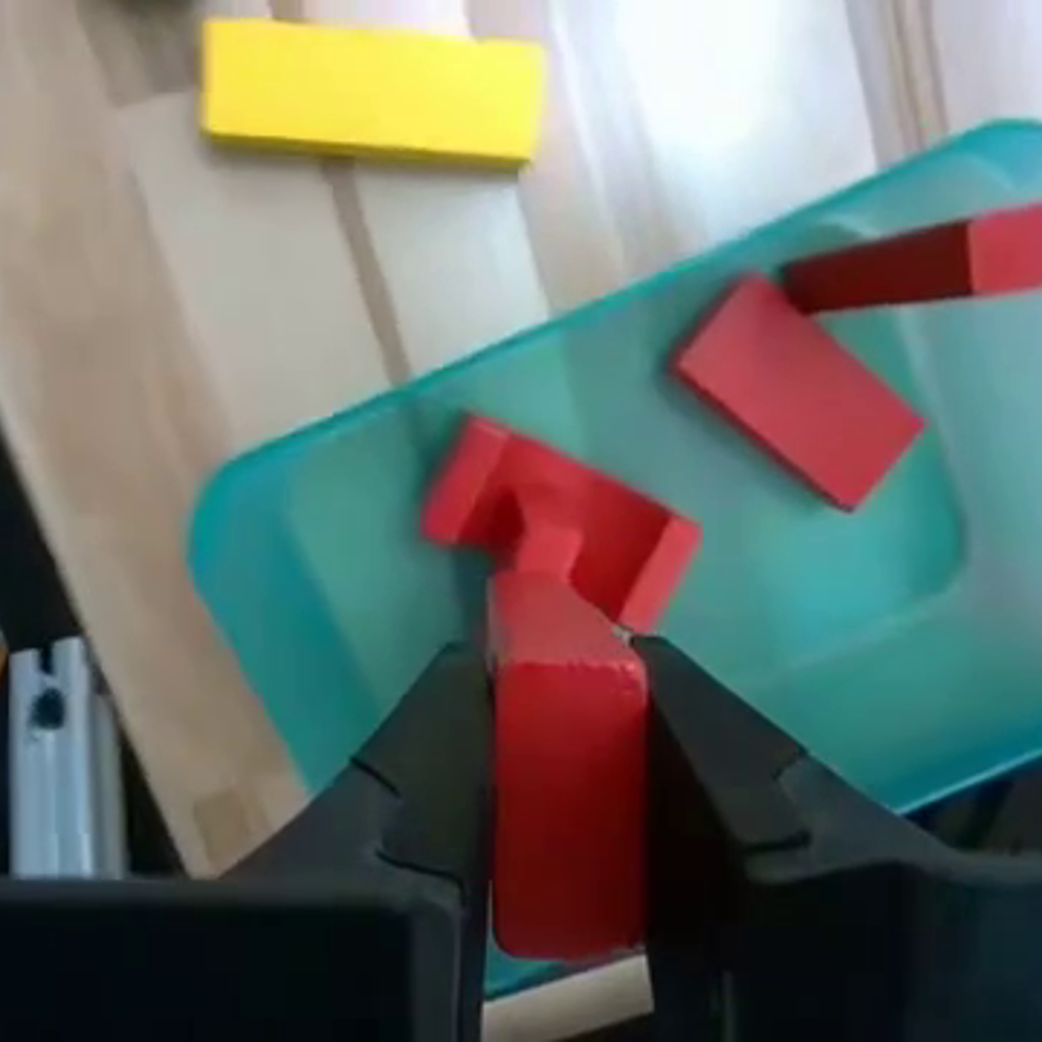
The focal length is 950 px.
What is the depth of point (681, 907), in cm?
7.1
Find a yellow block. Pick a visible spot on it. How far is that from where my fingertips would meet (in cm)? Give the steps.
Where the fingertips would meet: at (530, 689), depth ≈ 10.9 cm
Yellow block: at (319, 88), depth ≈ 21.0 cm
Ahead = object depth - fingertip depth = 21.0 - 10.9 = 10.1 cm
Right of the fingertips ≈ -3.7 cm
Down from the fingertips ≈ -11.7 cm
Total distance = √(ahead² + right² + down²) = √(10.1² + (-3.7)² + (-11.7)²) = 15.9 cm
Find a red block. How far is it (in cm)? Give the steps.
Location: (762, 363)
Edge pixels: (709, 315), (885, 470)
Apparent size = √((885 - 709)² + (470 - 315)²) = 235 px
Physical size ≈ 6.0 cm
Depth = focal length × physical size / apparent size = 950 × 6.0 / 235 = 24.3 cm
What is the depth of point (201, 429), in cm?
23.9
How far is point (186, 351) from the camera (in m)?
0.235
